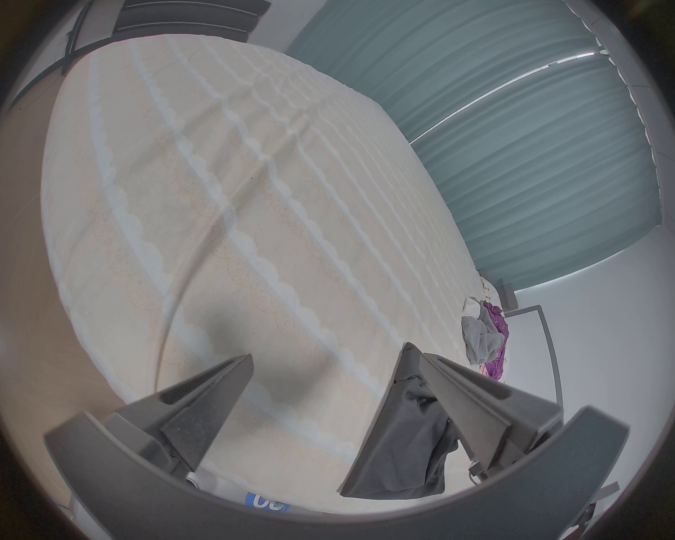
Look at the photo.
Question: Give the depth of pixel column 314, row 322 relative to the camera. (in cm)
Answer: 16.7 centimeters

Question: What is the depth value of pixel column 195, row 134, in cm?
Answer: 12.8 centimeters

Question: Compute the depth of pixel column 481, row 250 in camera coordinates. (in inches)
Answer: 55.4 inches

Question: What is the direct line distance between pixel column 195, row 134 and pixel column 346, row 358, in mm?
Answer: 281 millimeters

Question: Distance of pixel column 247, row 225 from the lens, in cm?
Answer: 15.0 centimeters

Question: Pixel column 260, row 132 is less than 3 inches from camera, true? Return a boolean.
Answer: false

